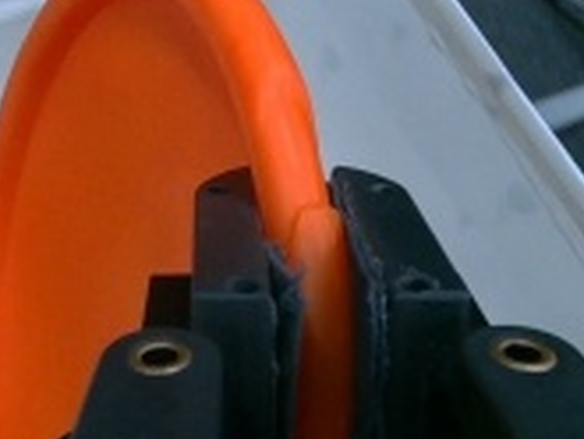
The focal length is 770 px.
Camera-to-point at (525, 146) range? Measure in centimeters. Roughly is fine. 40 cm.
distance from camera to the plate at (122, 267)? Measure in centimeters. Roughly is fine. 20 cm.
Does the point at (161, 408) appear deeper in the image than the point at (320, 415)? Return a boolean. False
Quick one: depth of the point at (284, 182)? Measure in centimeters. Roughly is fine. 10 cm.
